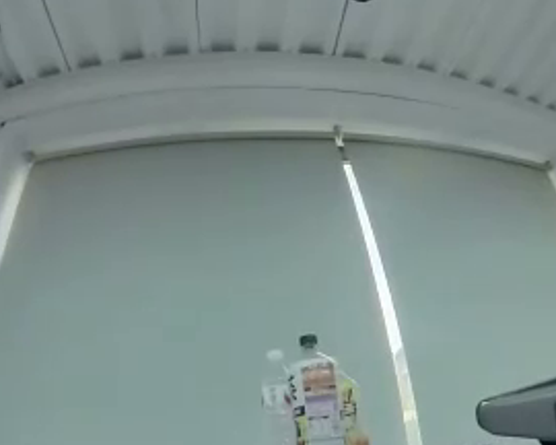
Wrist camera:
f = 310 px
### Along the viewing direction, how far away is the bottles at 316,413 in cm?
40 cm

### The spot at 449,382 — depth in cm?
108 cm

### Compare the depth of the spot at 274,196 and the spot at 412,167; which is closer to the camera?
the spot at 274,196

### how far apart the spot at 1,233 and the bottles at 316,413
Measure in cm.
164 cm

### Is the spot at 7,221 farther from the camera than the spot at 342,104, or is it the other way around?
the spot at 342,104

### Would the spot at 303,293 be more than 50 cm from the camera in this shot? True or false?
true

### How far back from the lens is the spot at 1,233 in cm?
122 cm

